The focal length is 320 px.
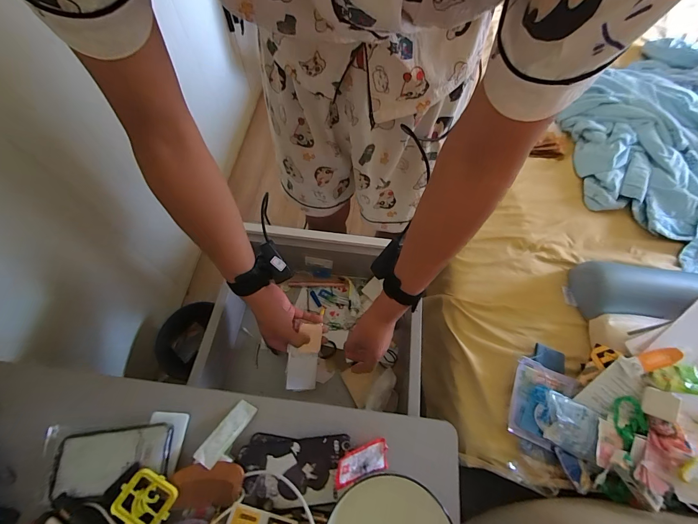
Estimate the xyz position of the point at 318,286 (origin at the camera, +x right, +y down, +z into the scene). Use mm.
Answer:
(-69, 54, 715)

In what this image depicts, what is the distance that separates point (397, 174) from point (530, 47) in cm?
42.7

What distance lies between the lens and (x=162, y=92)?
1.051ft

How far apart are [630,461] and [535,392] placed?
162 millimetres

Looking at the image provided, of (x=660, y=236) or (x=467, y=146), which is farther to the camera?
(x=660, y=236)

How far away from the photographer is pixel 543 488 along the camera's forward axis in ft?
1.853

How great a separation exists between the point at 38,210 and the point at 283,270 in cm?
67.4

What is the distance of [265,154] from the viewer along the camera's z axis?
5.324 feet

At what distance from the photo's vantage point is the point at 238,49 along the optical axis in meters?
1.514

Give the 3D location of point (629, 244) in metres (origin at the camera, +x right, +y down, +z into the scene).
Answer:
(0.716, -0.044, 0.811)

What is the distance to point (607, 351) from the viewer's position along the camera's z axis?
24.19 inches

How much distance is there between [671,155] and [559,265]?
459mm

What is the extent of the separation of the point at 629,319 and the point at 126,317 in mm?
1332

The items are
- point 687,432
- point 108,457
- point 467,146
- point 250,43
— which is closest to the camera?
point 467,146

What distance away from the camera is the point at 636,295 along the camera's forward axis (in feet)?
2.309

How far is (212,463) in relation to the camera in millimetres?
412

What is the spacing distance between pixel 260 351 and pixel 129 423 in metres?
0.238

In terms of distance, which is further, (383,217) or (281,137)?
(383,217)

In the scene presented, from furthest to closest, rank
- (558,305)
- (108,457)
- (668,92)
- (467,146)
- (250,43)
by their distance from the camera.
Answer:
(250,43), (668,92), (558,305), (108,457), (467,146)

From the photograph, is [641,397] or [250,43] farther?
[250,43]

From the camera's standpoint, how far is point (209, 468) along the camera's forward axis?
1.336ft

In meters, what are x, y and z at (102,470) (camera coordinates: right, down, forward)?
(-0.320, 0.270, 0.411)

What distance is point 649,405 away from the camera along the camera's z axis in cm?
56.3
